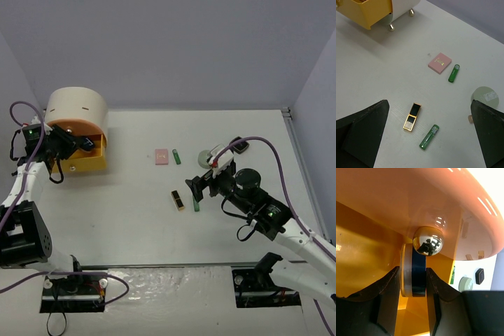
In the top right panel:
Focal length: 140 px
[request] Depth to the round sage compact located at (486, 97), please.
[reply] It's roughly 402 millimetres from the lens.
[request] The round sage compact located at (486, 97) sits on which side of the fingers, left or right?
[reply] right
